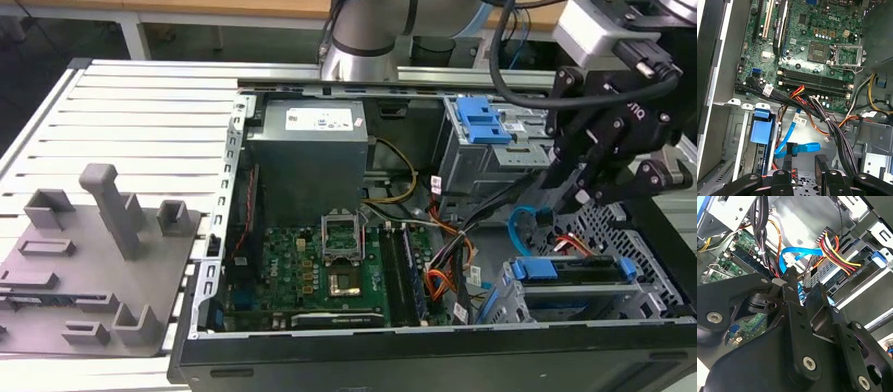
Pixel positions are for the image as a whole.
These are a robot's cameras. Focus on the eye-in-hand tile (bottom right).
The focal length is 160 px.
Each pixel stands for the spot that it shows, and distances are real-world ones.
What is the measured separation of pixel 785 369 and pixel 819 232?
29.5cm

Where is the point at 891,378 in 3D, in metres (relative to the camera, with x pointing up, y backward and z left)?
(-0.042, -0.081, -0.049)

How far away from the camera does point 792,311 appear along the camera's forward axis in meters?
0.087

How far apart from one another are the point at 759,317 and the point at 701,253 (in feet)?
0.647

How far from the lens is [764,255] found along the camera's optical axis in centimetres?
26.3

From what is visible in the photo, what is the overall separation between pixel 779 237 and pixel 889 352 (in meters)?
0.392

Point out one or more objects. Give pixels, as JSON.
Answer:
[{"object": "blue flat wire", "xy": [796, 249]}]

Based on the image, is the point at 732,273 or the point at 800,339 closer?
the point at 800,339

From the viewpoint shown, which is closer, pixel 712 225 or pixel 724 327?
pixel 724 327

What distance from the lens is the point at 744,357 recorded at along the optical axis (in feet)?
0.197

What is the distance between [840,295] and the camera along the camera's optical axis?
0.206 metres

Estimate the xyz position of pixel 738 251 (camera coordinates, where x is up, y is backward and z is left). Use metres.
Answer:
(0.084, -0.315, 0.111)

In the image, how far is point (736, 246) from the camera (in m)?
0.323

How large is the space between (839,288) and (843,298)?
1.6cm

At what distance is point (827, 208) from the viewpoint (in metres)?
0.292

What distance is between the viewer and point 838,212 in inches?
11.55

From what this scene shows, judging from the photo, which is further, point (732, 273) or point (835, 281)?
point (732, 273)

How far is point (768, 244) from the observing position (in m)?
0.327
